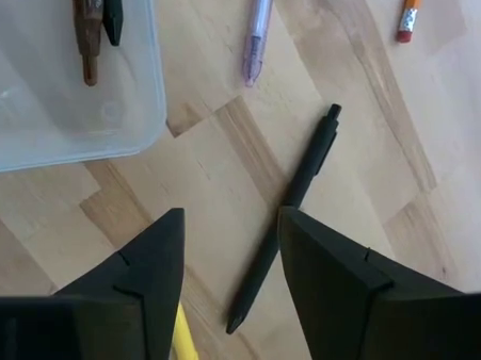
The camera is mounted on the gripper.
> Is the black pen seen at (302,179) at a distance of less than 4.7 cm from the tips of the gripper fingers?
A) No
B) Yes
A
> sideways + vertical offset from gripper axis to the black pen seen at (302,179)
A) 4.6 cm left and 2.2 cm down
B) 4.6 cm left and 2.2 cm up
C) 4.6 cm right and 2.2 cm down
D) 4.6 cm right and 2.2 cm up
C
